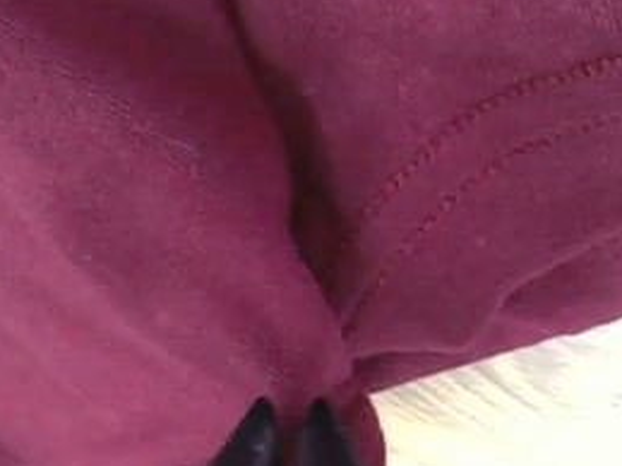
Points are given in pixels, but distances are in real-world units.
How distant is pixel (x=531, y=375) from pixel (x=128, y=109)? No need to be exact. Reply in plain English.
Around 0.09 m.

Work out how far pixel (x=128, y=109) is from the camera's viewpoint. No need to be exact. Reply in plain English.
It's about 0.12 m away.

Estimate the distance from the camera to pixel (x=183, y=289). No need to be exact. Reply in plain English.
That's 0.13 m.

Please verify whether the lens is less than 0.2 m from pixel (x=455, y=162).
yes

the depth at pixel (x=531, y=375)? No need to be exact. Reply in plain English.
0.17 m from the camera.

